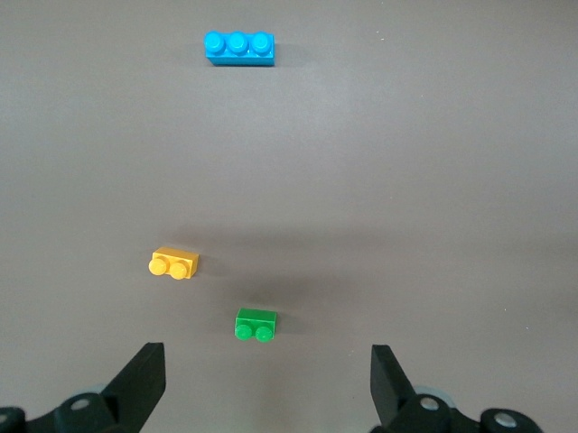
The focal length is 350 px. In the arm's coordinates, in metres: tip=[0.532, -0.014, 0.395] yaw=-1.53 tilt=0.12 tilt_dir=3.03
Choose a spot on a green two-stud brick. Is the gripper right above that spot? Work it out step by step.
Green two-stud brick: at (256, 324)
Spot straight below the gripper: (289, 207)
Gap right in the image ≈ -0.056 m
Gap up in the image ≈ -0.176 m
Image right, in the arm's axes = (cos(yaw), sin(yaw)) = (cos(-1.53), sin(-1.53)) = (0.041, -0.999)
Image up, in the arm's axes = (-sin(yaw), cos(yaw)) = (0.999, 0.041)
Move = gap right × image right + gap up × image up = -0.056 × (0.041, -0.999) + (-0.176) × (0.999, 0.041) = (-0.178, 0.049) m
New position = tip + move = (0.532, -0.014) + (-0.178, 0.049) = (0.354, 0.035) m
Length of the move = √((-0.178)² + 0.049²) = 0.185 m
Lined up (within 0.02 m)? 0.185 ≥ 0.02, so no
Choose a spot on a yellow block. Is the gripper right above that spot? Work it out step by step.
Yellow block: at (175, 262)
Spot straight below the gripper: (289, 207)
Gap right in the image ≈ -0.174 m
Gap up in the image ≈ -0.072 m
Image right, in the arm's axes = (cos(yaw), sin(yaw)) = (cos(-1.53), sin(-1.53)) = (0.041, -0.999)
Image up, in the arm's axes = (-sin(yaw), cos(yaw)) = (0.999, 0.041)
Move = gap right × image right + gap up × image up = -0.174 × (0.041, -0.999) + (-0.072) × (0.999, 0.041) = (-0.079, 0.171) m
New position = tip + move = (0.532, -0.014) + (-0.079, 0.171) = (0.453, 0.157) m
Length of the move = √((-0.079)² + 0.171²) = 0.188 m
Lined up (within 0.02 m)? 0.188 ≥ 0.02, so no
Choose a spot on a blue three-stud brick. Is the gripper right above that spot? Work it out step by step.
Blue three-stud brick: at (237, 49)
Spot straight below the gripper: (289, 207)
Gap right in the image ≈ -0.062 m
Gap up in the image ≈ 0.225 m
Image right, in the arm's axes = (cos(yaw), sin(yaw)) = (cos(-1.53), sin(-1.53)) = (0.041, -0.999)
Image up, in the arm's axes = (-sin(yaw), cos(yaw)) = (0.999, 0.041)
Move = gap right × image right + gap up × image up = -0.062 × (0.041, -0.999) + 0.225 × (0.999, 0.041) = (0.222, 0.071) m
New position = tip + move = (0.532, -0.014) + (0.222, 0.071) = (0.754, 0.057) m
Length of the move = √(0.222² + 0.071²) = 0.233 m
Lined up (within 0.02 m)? 0.233 ≥ 0.02, so no
